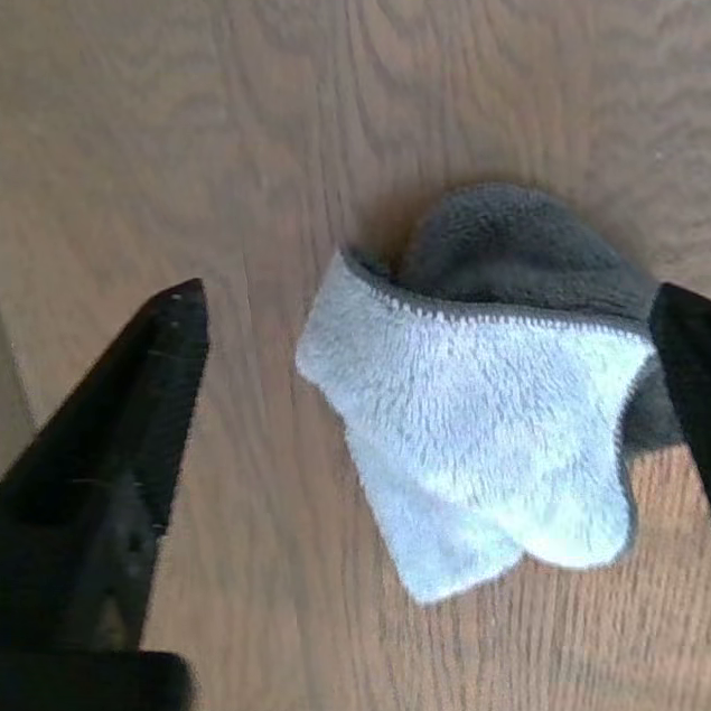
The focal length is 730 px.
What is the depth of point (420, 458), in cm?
21.5
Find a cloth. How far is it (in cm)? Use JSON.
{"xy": [476, 358], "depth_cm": 20.3}
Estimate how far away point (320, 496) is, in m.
0.321
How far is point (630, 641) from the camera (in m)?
0.332
